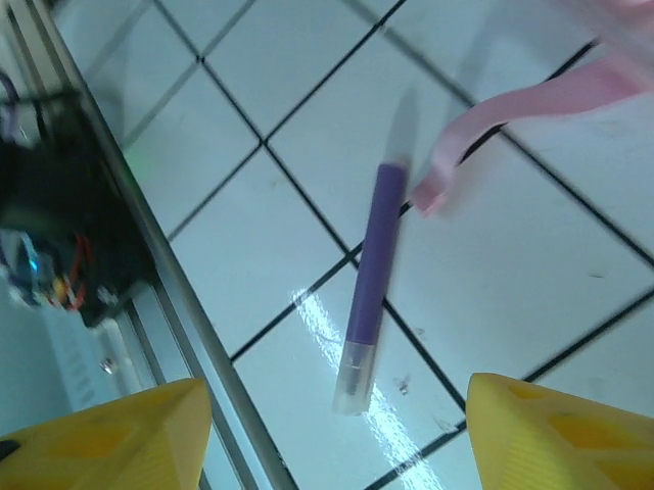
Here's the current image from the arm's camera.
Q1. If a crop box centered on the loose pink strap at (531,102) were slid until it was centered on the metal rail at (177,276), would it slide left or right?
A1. left

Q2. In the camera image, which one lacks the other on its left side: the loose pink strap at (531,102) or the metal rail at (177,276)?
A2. the metal rail

